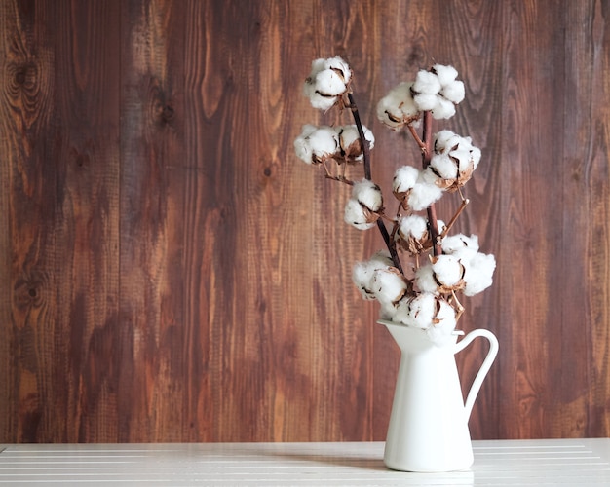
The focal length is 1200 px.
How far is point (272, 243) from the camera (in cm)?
206.2
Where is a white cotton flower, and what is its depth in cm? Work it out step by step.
Pixel: (453, 160)
Opposite edges: (452, 190), (453, 133)
Size in the image = √((453 - 452)² + (190 - 133)²) = 57 px
Physical size ≈ 7.9 cm
Distance = focal length · physical size / size in the image = 1200 · 7.9 / 57 = 166.3 cm
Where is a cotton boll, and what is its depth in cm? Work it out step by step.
Pixel: (326, 82)
Opposite edges: (313, 106), (340, 57)
Size in the image = √((340 - 313)² + (106 - 57)²) = 56 px
Physical size ≈ 7.9 cm
Distance = focal length · physical size / size in the image = 1200 · 7.9 / 56 = 169.3 cm
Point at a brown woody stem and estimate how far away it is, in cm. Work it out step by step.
Pixel: (368, 176)
Opposite edges: (349, 93), (401, 272)
Size in the image = √((401 - 349)² + (272 - 93)²) = 186 px
Physical size ≈ 27.3 cm
Distance = focal length · physical size / size in the image = 1200 · 27.3 / 186 = 176.1 cm
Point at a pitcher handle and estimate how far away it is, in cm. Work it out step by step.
Pixel: (482, 366)
Opposite edges: (467, 420), (483, 329)
Size in the image = √((483 - 467)² + (420 - 329)²) = 92 px
Physical size ≈ 13.7 cm
Distance = focal length · physical size / size in the image = 1200 · 13.7 / 92 = 178.7 cm
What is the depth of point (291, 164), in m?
2.062
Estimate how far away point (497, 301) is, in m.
2.084
